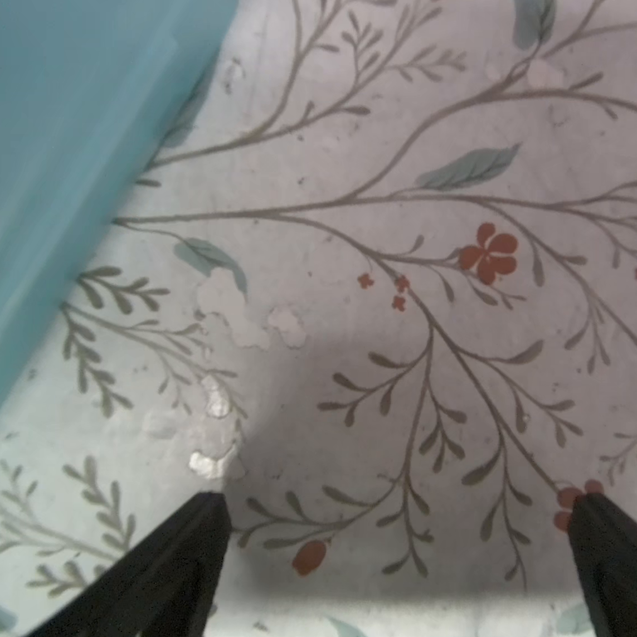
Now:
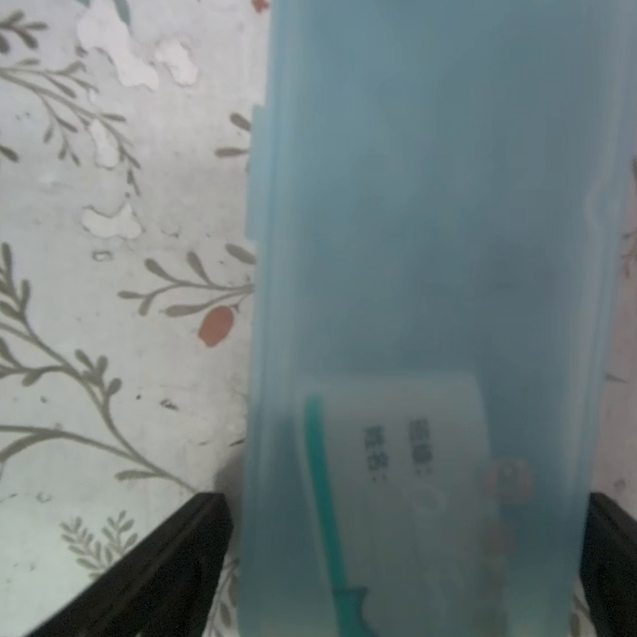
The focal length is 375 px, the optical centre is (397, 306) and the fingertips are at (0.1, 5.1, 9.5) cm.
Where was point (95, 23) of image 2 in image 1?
[214, 290]
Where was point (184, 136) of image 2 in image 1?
[290, 392]
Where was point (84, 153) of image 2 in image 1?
[196, 403]
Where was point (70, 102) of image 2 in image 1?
[186, 358]
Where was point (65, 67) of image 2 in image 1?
[183, 328]
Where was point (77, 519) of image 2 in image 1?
out of view
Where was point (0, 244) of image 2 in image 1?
[110, 482]
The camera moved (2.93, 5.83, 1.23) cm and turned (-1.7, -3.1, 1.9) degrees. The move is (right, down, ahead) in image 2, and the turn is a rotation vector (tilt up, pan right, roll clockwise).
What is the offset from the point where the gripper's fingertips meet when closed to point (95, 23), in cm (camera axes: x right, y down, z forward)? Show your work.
Same point in image 1: (214, 290)
Lens distortion: small
With the camera's turn undone = (214, 290) rotated by (1.7, 3.1, -1.9) degrees = (238, 285)
Disparity in y = 285 - 23 = 262 px
Pixels from centre = 285 - 306 = -21 px
Depth = (focal length * move down - pixels from centre * move ahead) / disparity = (375 * 5.83 - (-21) * 1.23) / 262 = (2186.25 - (-25.83)) / 262 = 2212.08 / 262 = 8.4 cm
Right of the camera ≈ -6.8 cm
Down from the camera ≈ -6.0 cm
From the fingertips = (right, down, depth) - fingertips = (-6.8, -6.0, 8.4) - (0.1, 5.1, 9.5) = (-6.9, -11.1, -1.1) cm
Between the fingers? no
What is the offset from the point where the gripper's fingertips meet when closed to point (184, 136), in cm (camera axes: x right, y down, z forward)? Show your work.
Same point in image 1: (290, 392)
Lens distortion: small
With the camera's turn undone = (290, 392) rotated by (1.7, 3.1, -1.9) degrees = (315, 382)
Disparity in y = 382 - 136 = 246 px
Pixels from centre = 382 - 306 = 76 px
Depth = (focal length * move down - pixels from centre * move ahead) / disparity = (375 * 5.83 - 76 * 1.23) / 246 = (2186.25 - 93.48) / 246 = 2092.77 / 246 = 8.5 cm
Right of the camera ≈ -4.9 cm
Down from the camera ≈ -3.6 cm
From the fingertips = (right, down, depth) - fingertips = (-4.9, -3.6, 8.5) - (0.1, 5.1, 9.5) = (-5.0, -8.7, -1.0) cm
Between the fingers? no
